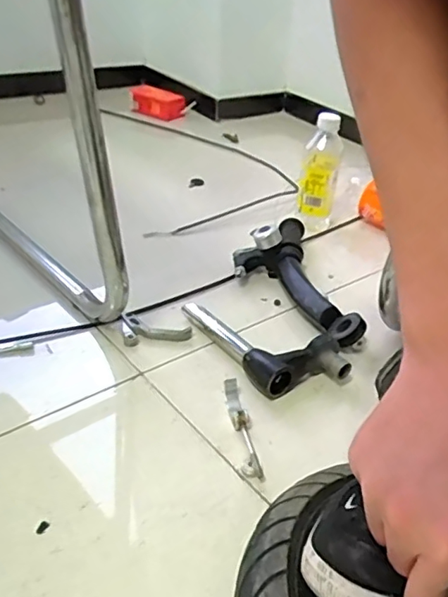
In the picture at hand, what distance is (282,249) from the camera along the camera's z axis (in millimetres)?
731

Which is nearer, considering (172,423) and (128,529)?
(128,529)

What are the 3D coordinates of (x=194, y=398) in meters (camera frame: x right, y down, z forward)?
(-0.029, 0.100, 0.541)

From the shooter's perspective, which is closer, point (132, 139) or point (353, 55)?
point (353, 55)

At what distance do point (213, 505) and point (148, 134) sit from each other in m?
0.882

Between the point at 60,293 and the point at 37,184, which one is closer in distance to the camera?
the point at 60,293

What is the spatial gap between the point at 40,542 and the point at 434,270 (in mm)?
351

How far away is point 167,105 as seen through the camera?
128.5 centimetres

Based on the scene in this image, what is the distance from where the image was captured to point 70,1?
1.480ft

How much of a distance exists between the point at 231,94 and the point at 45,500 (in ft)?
3.562

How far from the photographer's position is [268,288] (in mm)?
730

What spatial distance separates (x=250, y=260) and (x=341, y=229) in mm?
225

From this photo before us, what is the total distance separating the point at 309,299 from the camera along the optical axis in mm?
645

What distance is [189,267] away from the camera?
0.901m

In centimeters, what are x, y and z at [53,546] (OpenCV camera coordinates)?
(-12.7, 18.7, 40.5)

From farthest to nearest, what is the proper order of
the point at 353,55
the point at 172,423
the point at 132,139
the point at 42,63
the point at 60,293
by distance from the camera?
the point at 42,63
the point at 132,139
the point at 60,293
the point at 172,423
the point at 353,55

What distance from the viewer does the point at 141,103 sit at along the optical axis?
4.194 feet

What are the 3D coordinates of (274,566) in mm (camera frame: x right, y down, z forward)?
(28, 151, 292)

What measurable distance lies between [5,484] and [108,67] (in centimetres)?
117.6

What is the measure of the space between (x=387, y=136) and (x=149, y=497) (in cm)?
33.4

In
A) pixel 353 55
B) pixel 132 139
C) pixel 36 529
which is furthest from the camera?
pixel 132 139

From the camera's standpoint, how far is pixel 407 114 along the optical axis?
0.801ft

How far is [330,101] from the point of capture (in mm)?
1399
